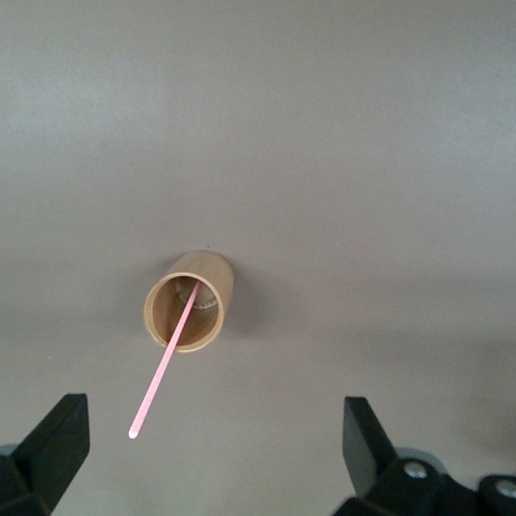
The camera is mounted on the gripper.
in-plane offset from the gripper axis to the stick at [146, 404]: 7.5cm to the left, 9.5cm down
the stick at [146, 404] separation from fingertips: 22.8cm
